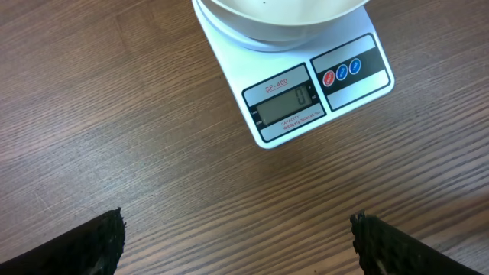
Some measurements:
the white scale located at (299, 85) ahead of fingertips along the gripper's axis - 16.6 cm
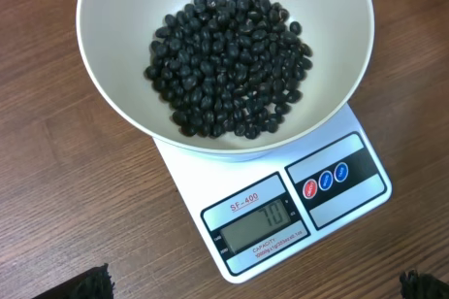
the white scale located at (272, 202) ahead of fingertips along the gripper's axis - 13.8 cm
